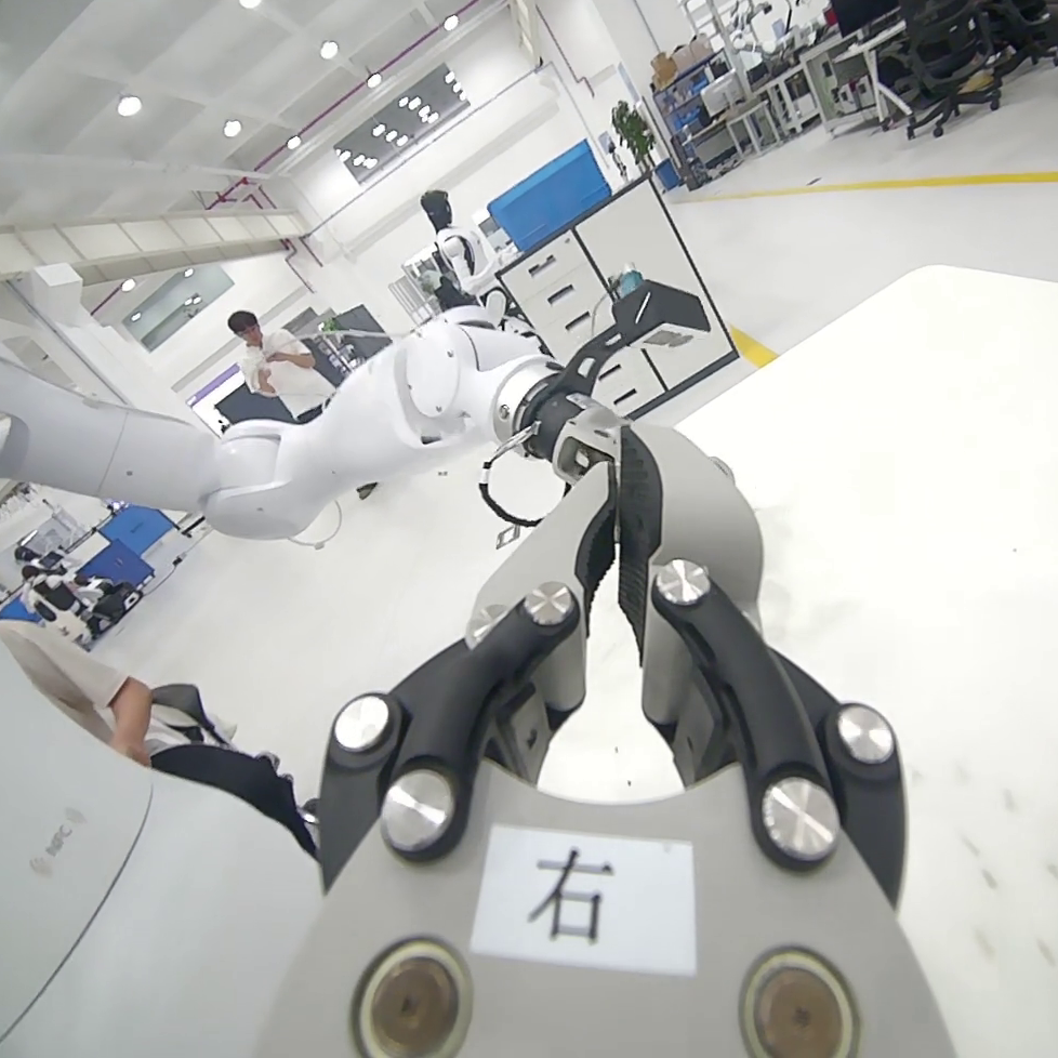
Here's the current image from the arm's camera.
<question>Looking at this picture, how long is the white label in cm? A rough figure will do. Write numbers in words.</question>
<answer>Two centimetres</answer>
